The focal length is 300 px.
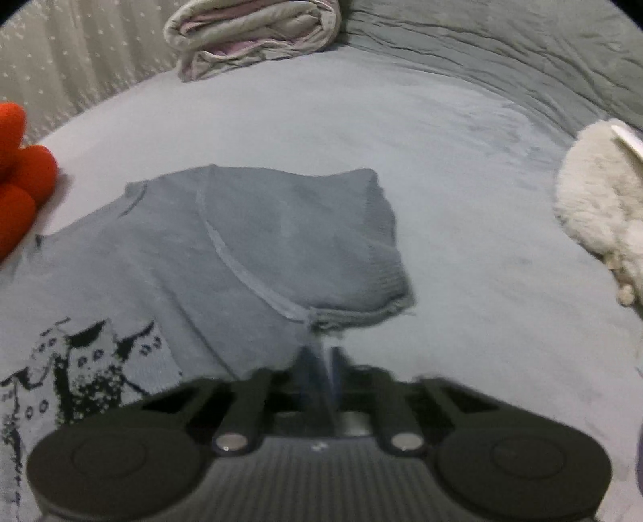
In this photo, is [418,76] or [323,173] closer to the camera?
[323,173]

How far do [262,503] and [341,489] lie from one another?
0.015 metres

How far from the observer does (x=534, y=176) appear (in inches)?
9.64

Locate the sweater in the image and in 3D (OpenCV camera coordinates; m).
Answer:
(257, 240), at (-0.045, -0.032, 0.206)

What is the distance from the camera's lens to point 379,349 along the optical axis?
155 millimetres

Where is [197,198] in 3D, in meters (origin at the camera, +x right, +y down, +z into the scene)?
(-0.109, -0.076, 0.241)

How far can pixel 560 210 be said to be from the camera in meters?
0.205

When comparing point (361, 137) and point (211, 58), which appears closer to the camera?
point (361, 137)

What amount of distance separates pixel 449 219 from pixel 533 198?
10.7cm

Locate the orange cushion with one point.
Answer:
(17, 176)

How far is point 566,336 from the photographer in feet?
0.477

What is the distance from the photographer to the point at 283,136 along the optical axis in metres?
0.309

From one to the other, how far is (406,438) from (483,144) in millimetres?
335

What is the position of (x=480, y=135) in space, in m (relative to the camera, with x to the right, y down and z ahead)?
(0.188, -0.179, 0.291)

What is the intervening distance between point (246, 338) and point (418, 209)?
0.155 m

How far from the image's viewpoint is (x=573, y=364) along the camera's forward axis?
0.134 metres

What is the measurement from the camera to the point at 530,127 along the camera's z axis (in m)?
0.301

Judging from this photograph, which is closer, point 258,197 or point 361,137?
point 258,197

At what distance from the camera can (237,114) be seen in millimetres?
377
